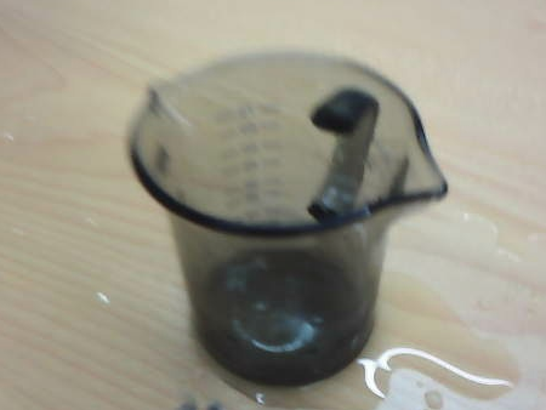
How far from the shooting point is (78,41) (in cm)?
26.4

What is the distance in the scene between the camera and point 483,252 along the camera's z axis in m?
0.168

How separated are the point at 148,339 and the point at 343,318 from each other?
0.054 metres

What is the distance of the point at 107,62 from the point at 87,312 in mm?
136

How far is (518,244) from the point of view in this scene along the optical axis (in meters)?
0.170

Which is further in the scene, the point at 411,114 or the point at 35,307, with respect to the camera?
the point at 411,114

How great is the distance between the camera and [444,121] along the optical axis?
213 millimetres

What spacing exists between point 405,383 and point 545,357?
0.122 feet

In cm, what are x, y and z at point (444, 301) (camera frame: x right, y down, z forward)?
(4.8, 2.7, 15.6)

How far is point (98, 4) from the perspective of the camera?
292mm

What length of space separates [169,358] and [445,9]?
8.69 inches

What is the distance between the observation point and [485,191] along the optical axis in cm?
18.6

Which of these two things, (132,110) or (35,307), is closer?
(35,307)

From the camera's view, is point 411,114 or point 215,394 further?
point 411,114

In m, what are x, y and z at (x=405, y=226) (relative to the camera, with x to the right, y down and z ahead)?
(0.042, 0.007, 0.176)

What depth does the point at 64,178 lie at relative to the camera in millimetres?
195

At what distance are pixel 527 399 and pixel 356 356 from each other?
4.1 cm

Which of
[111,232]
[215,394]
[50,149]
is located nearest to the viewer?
[215,394]

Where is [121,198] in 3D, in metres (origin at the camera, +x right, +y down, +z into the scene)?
(-0.052, -0.002, 0.187)

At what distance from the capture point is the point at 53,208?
185 mm

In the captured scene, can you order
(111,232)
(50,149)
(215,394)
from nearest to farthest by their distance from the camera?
(215,394) → (111,232) → (50,149)

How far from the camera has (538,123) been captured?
0.211 m
